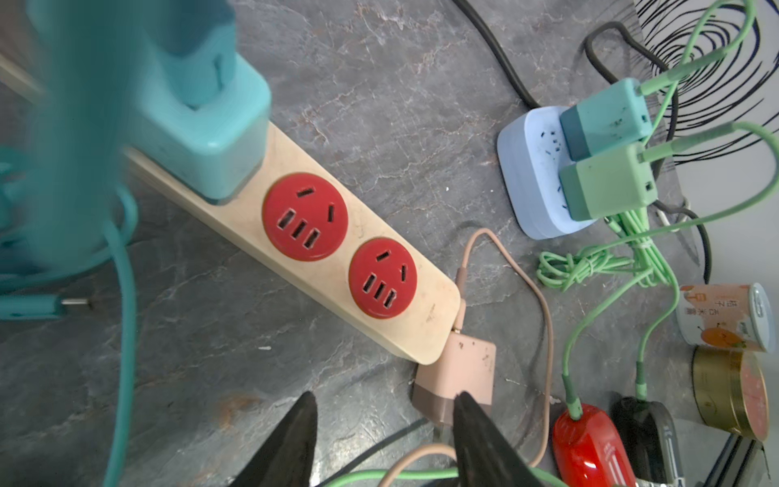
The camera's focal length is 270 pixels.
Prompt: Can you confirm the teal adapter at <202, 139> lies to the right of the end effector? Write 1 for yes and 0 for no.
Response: 0

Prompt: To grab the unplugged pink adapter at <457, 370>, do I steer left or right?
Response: Confirmed: right.

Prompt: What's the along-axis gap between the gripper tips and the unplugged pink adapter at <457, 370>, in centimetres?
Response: Approximately 4.1 centimetres.

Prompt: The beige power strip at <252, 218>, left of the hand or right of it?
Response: Left.

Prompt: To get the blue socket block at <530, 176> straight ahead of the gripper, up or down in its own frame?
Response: Move up.

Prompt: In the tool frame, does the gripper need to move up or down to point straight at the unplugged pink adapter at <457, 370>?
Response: Move the gripper down.

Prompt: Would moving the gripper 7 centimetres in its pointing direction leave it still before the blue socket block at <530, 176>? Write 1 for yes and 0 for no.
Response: 1

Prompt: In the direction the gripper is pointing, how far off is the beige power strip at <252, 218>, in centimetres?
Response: Still 4.0 centimetres.

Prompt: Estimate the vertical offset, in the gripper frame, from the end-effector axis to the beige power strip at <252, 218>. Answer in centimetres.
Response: You'd move 4.8 centimetres up.

